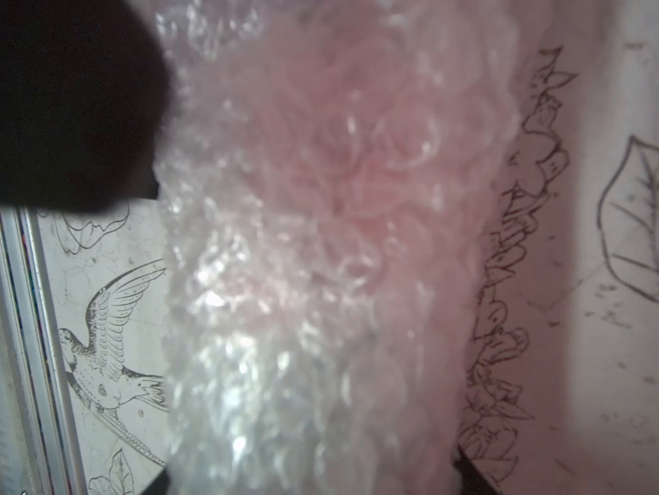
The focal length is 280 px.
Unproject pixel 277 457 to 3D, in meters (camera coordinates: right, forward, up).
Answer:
(-0.010, 0.054, -0.038)

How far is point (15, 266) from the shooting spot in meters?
0.200

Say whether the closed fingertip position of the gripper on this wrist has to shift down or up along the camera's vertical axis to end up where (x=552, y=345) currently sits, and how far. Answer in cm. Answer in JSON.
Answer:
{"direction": "up", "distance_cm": 2.2}

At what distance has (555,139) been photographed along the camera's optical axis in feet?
0.256

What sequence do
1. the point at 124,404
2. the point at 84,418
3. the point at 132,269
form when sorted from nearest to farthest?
the point at 132,269 < the point at 124,404 < the point at 84,418

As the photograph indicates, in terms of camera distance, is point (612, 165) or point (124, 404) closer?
point (612, 165)

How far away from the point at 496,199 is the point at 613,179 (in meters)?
0.026

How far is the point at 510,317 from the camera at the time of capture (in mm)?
88

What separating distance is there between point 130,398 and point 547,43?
0.248m

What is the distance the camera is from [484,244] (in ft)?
0.287

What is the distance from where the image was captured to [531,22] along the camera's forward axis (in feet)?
0.250

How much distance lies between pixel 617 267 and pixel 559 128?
0.038 metres

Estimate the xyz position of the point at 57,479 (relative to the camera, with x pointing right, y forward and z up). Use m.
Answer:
(-0.226, 0.224, -0.179)

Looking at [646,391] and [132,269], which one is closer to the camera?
[646,391]

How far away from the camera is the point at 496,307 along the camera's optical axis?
0.089m

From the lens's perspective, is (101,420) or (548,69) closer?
(548,69)

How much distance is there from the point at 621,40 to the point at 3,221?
0.342m

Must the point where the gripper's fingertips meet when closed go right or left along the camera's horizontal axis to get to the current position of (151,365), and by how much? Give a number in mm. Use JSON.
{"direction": "left", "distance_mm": 100}

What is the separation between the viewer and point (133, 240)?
0.148 meters

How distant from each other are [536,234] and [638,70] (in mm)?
42

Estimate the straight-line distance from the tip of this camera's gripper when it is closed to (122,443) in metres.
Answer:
0.173

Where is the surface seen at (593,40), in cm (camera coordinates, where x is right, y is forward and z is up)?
(6.7, 7.2, 4.9)

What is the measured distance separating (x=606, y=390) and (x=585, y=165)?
59 millimetres

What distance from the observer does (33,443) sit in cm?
22.9

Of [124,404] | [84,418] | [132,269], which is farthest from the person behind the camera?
[84,418]

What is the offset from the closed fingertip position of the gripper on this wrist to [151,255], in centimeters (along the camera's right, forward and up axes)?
(-9.2, 4.8, 4.6)

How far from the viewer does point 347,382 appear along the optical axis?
5.7cm
